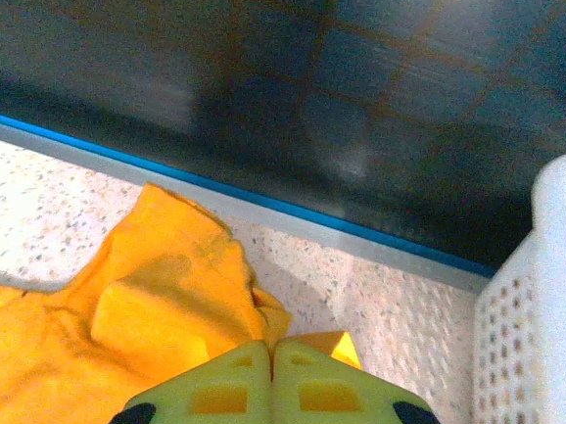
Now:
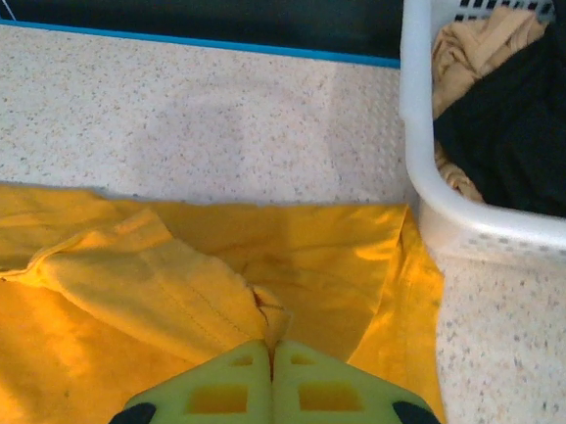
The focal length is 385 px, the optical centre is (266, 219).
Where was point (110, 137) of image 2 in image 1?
out of view
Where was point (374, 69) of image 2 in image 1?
[406, 275]
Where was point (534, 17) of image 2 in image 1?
out of view
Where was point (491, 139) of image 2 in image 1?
out of view
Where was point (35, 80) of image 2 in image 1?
out of view
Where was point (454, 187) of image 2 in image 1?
out of view
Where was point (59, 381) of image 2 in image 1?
out of view
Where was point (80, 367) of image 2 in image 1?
out of view
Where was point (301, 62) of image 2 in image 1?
[300, 246]
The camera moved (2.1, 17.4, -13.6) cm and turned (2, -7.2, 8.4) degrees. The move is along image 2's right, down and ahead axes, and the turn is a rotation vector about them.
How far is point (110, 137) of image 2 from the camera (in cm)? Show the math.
Same point in image 1: out of view, so can't triangulate
Depth by eye ≈ 33.3 cm
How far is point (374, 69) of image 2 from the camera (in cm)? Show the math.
Same point in image 1: (406, 275)
Lens distortion: small
Corrected for the turn = (406, 275) rotated by (-2, 7.2, -8.4) degrees = (473, 266)
Parallax in y = 266 - 69 = 197 px
Pixels from centre = 266 - 219 = 47 px
Depth = (focal length × move down - pixels from centre × move ahead) / parallax = (385 × 17.4 - 47 × (-13.6)) / 197 = (6699 - (-639.2)) / 197 = 7338.2 / 197 = 37.2 cm
